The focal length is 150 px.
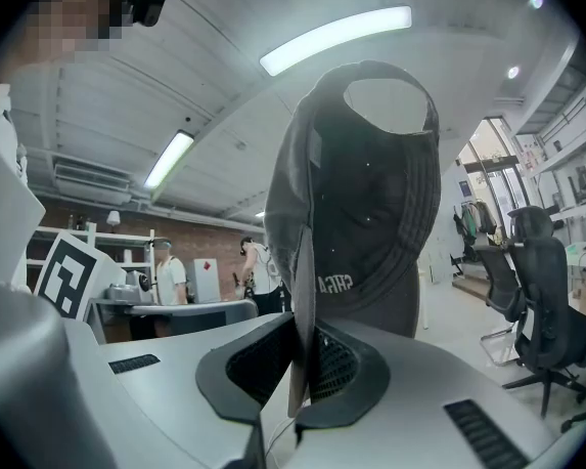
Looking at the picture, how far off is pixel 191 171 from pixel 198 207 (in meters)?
1.445

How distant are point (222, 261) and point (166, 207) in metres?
1.930

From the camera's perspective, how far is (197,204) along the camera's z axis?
10.811 ft

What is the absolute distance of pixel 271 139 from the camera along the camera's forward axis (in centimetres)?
193.5

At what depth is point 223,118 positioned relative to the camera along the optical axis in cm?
128.2

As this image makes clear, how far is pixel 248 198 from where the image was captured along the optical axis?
3543 millimetres

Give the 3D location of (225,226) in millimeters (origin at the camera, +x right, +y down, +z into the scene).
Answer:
(-1832, -215, 4002)

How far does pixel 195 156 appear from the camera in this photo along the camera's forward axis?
1903mm

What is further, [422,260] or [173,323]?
[422,260]

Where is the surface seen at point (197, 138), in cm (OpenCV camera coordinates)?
(-111.1, -112.3, 148.8)

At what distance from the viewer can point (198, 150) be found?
5.169ft

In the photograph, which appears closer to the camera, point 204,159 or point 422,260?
point 204,159

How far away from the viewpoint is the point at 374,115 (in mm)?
1595

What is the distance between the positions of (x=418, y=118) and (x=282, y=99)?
6.381 feet

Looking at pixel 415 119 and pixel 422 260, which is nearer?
pixel 415 119

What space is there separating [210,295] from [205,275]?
0.426m

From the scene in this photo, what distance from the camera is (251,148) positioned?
2.039m
